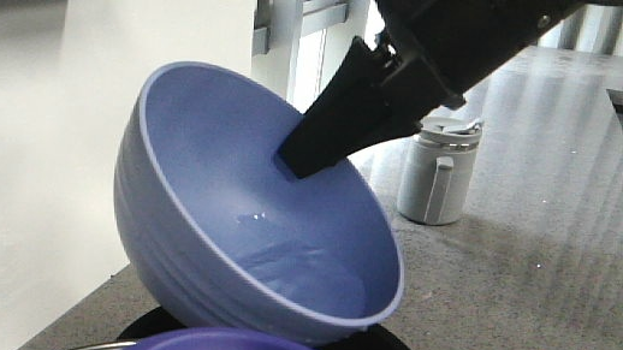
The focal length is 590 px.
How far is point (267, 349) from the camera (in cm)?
12.7
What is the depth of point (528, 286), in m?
0.677
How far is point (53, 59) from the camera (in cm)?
47.3
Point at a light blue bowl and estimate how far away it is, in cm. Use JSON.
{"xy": [236, 243], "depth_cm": 31.5}
